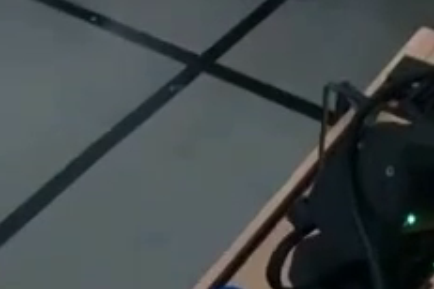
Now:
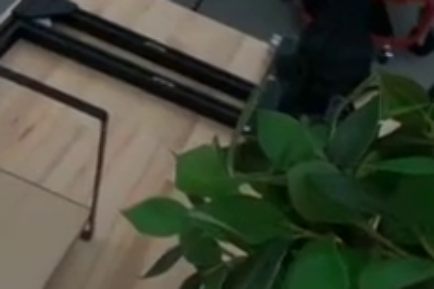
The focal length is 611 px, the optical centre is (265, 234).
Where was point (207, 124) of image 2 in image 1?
out of view
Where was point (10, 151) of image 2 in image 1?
hidden
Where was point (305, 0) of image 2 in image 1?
out of view
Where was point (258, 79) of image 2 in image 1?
out of view
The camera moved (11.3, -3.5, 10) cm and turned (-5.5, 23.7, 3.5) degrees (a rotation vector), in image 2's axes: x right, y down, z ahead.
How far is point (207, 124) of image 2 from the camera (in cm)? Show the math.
In image 1: out of view, so can't triangulate
Depth: about 77.5 cm
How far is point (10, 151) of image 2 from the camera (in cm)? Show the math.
In image 1: hidden, so can't triangulate
Depth: about 66.4 cm
